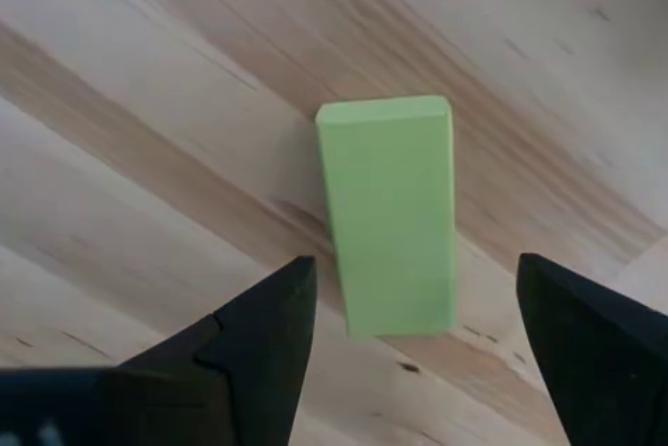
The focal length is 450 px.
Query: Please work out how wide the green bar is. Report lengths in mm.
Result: 29
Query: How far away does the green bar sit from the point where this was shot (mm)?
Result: 109
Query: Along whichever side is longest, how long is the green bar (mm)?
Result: 63
